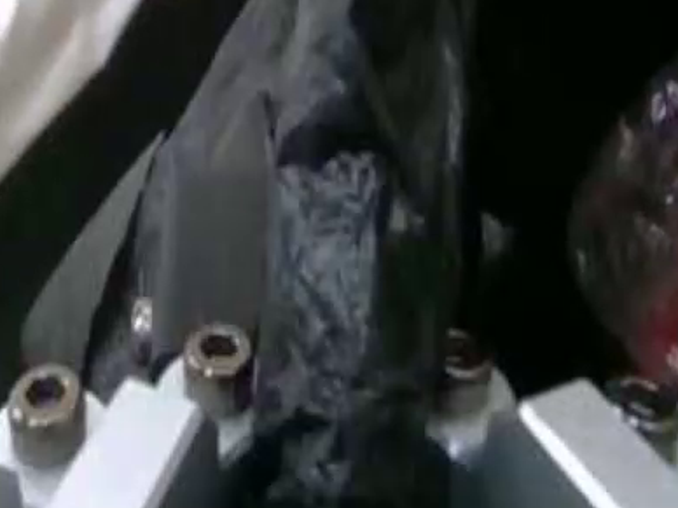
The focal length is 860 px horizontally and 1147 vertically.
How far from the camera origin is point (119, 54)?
44.8 cm

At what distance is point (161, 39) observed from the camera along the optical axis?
48.1 centimetres

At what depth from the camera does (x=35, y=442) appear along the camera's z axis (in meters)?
0.090

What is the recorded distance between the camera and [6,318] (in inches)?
16.76
